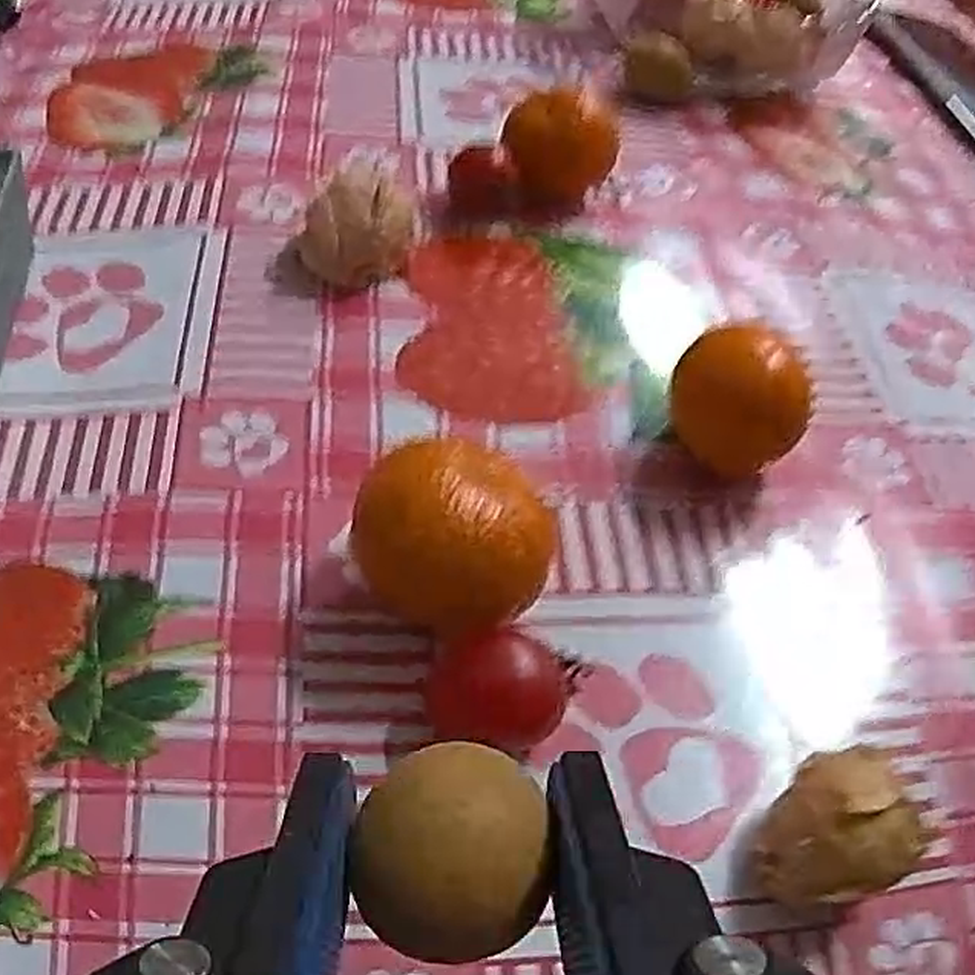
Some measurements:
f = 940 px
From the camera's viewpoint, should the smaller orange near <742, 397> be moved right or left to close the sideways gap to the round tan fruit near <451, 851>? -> Left
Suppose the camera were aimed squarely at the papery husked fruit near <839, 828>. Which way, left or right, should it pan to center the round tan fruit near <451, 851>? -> Left
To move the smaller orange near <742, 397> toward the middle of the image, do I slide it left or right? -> Left
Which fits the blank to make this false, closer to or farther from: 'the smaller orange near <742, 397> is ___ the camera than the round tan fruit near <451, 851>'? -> Closer to
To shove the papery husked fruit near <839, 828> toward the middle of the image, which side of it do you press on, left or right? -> Right
